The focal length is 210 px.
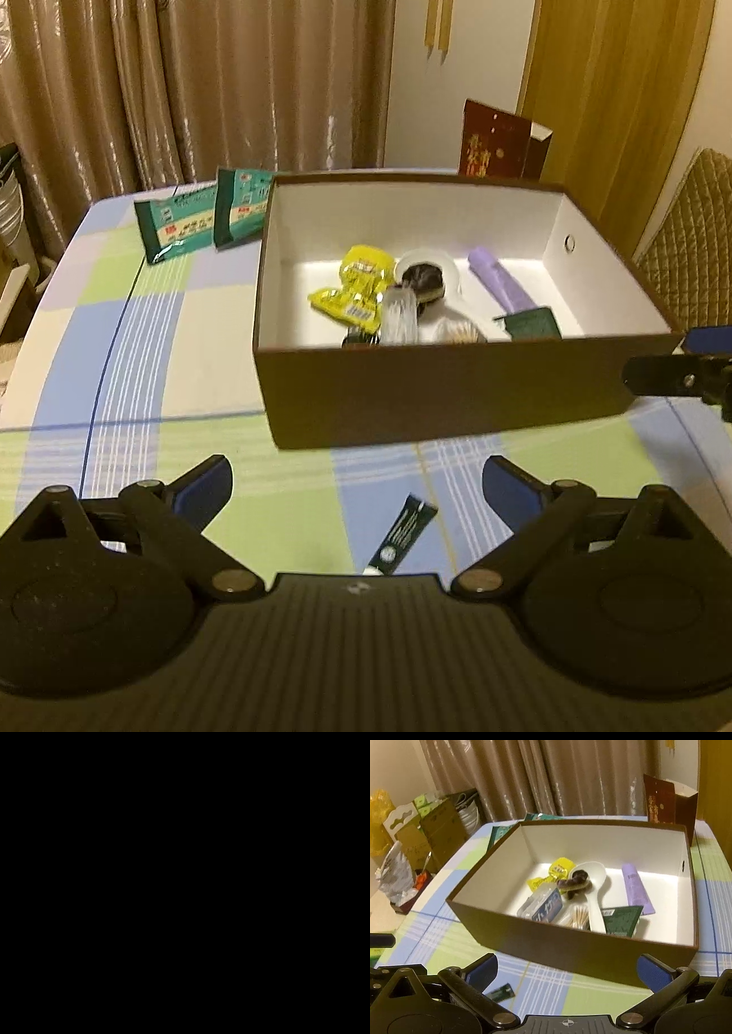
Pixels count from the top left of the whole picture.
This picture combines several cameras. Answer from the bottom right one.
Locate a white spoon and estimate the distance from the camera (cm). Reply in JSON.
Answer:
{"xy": [595, 902], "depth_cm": 35.0}

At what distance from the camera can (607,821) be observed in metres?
0.371

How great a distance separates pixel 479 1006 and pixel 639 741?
1421 millimetres

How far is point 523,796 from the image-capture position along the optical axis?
1.499m

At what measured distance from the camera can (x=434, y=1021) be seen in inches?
1.89

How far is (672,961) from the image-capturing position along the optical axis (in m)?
0.185

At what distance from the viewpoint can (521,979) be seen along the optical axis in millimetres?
309

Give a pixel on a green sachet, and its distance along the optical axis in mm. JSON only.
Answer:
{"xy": [622, 920], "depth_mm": 308}

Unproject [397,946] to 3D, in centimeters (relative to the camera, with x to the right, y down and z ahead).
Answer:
(-38.9, 13.6, 42.8)

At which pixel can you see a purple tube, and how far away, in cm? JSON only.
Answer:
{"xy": [635, 888], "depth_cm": 36.3}

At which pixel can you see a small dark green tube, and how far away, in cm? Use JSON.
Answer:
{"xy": [501, 992], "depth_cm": 29.0}

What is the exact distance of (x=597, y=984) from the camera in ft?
0.904

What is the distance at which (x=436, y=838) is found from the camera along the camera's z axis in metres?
1.168

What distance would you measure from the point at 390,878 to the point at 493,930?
112.4 centimetres

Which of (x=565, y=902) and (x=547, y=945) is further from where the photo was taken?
(x=565, y=902)

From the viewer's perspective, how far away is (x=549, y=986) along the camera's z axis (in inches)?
11.43

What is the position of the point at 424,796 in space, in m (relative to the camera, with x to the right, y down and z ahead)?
(-0.869, -0.630, 1.210)

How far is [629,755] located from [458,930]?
1.307 metres

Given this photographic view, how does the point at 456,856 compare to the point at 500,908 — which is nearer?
the point at 500,908

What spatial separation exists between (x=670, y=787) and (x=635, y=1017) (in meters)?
0.436

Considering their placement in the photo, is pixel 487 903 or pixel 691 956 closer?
pixel 691 956
